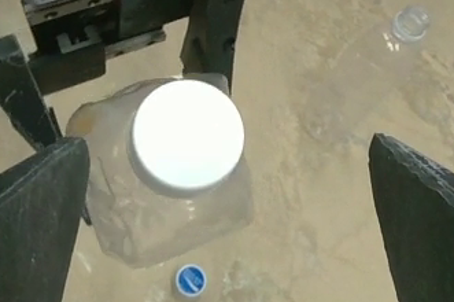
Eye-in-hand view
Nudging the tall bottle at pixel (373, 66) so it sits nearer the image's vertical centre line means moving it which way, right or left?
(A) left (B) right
(A) left
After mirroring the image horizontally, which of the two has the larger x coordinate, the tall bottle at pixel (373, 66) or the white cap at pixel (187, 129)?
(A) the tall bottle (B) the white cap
(B) the white cap
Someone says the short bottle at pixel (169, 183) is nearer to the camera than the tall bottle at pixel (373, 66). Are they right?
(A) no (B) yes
(B) yes
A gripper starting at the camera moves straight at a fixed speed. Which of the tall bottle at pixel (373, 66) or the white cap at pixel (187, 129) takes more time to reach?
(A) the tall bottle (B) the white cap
(A) the tall bottle
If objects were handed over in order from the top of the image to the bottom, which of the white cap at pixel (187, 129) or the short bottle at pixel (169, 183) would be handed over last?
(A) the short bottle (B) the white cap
(A) the short bottle
